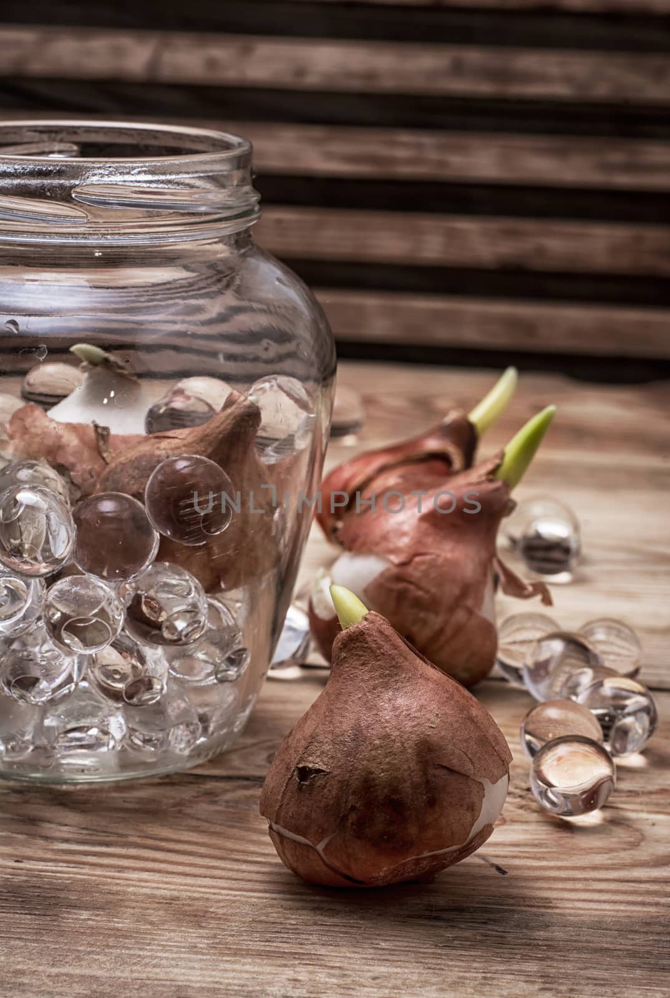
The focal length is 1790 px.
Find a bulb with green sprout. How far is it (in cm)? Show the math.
Location: (435, 562)
Edges: (327, 656), (553, 406)
Apparent span = √((553 - 327)² + (656 - 406)²) = 337 px
Actual span ≈ 6.5 cm
Depth = focal length · actual span / apparent span = 1790 · 6.5 / 337 = 34.5 cm
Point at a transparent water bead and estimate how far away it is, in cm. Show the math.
Location: (189, 499)
Edges: (160, 463), (218, 534)
Apparent span = √((218 - 160)² + (534 - 463)²) = 92 px
Actual span ≈ 1.5 cm
Depth = focal length · actual span / apparent span = 1790 · 1.5 / 92 = 29.2 cm
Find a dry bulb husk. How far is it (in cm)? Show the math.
Location: (385, 770)
Edges: (337, 886), (427, 662)
Apparent span = √((427 - 337)² + (886 - 662)²) = 241 px
Actual span ≈ 3.7 cm
Depth = focal length · actual span / apparent span = 1790 · 3.7 / 241 = 27.5 cm
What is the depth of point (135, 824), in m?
0.297
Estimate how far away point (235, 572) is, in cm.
30.7
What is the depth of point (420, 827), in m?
0.270
